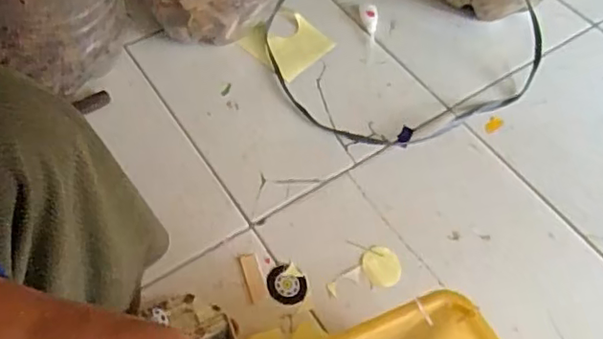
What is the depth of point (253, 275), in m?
0.787
